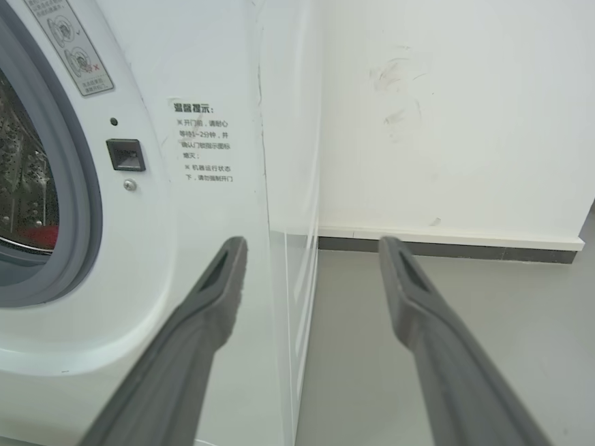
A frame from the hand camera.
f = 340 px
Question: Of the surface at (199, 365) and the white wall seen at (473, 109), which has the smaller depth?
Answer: surface at (199, 365)

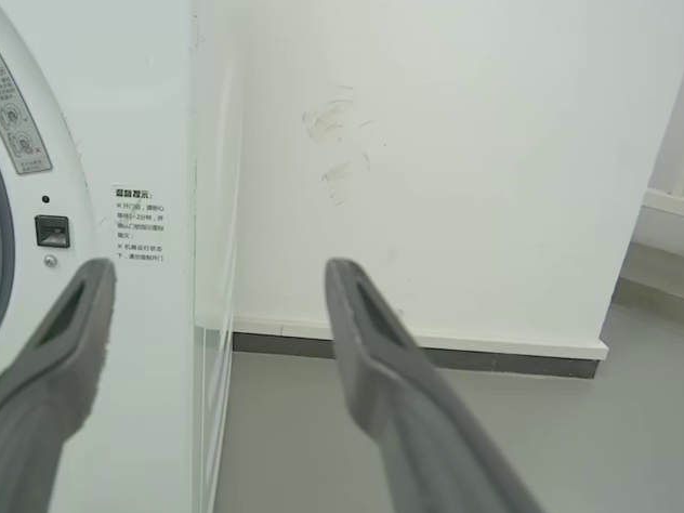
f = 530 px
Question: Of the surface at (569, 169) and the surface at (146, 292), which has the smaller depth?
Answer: surface at (146, 292)

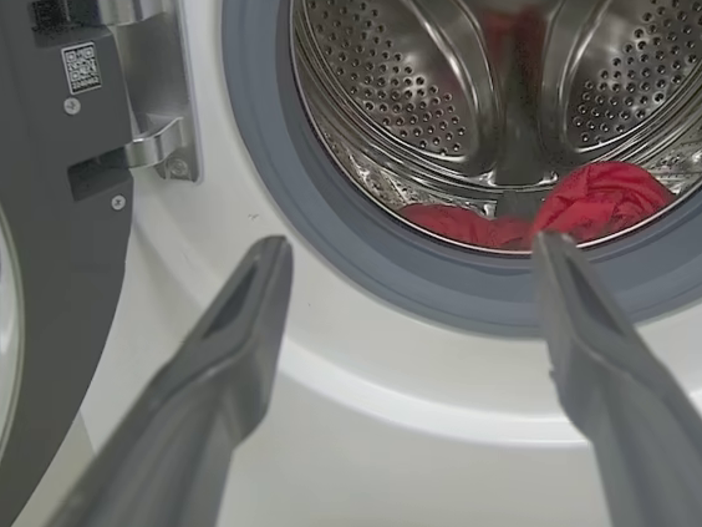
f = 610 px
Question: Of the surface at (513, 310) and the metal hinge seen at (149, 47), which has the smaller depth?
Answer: metal hinge seen at (149, 47)

